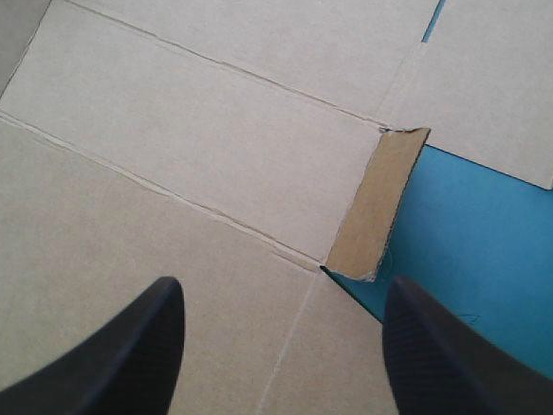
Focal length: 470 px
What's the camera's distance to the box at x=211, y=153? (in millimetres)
328 mm.

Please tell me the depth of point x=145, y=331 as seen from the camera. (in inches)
3.7 in.

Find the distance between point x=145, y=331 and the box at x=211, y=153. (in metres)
0.244 m.

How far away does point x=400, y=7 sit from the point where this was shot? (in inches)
11.9 in.

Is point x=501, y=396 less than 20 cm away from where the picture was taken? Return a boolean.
True

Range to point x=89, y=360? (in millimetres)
81 mm.

